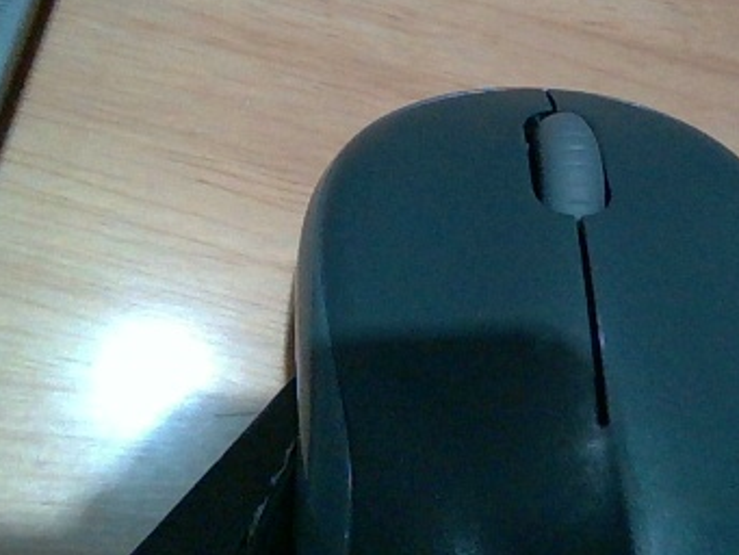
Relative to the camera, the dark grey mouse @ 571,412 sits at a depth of 0.077m.
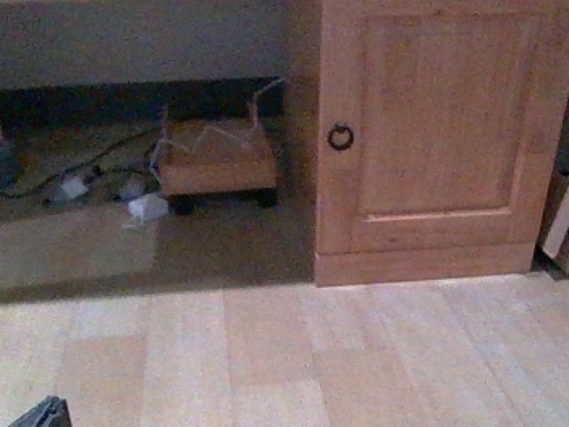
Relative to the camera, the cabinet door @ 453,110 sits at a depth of 1.083m.
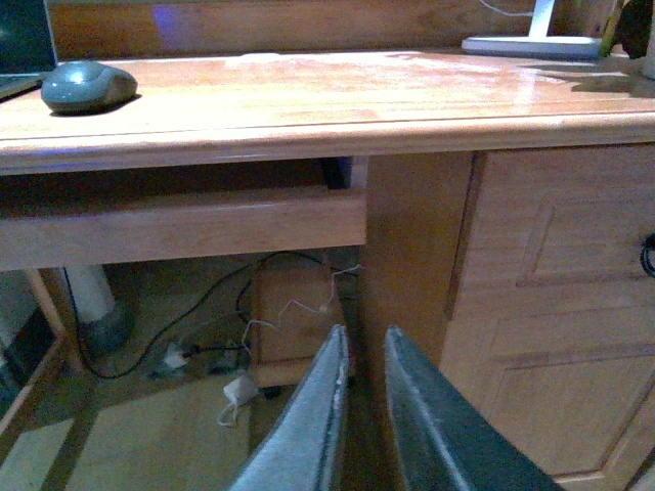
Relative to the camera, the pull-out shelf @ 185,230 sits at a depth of 0.327m.
